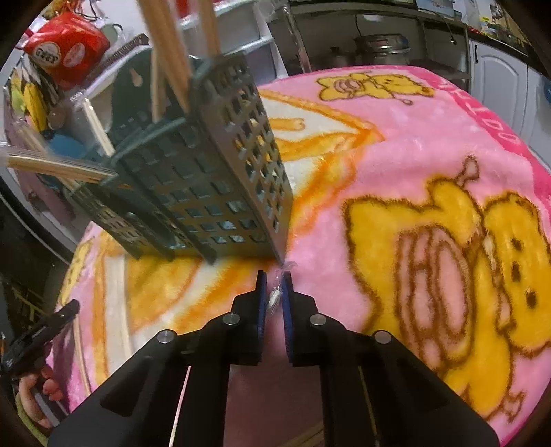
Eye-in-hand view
What's the distance to the surface at (x=315, y=328) from the camera position? I need it in inches. A rough figure will do.
Looks like 3 inches.

For this image, is the camera closer to the surface at (x=386, y=143) or not, when compared with the surface at (x=426, y=336)? (yes/no)
No

Compare the depth of the surface at (x=355, y=171) and the surface at (x=385, y=298); which is closer to the camera?
The surface at (x=385, y=298) is closest.

Guess how far the surface at (x=294, y=259) is from the lens. I need it in inches. A rough figure will do.
Close to 5 inches.

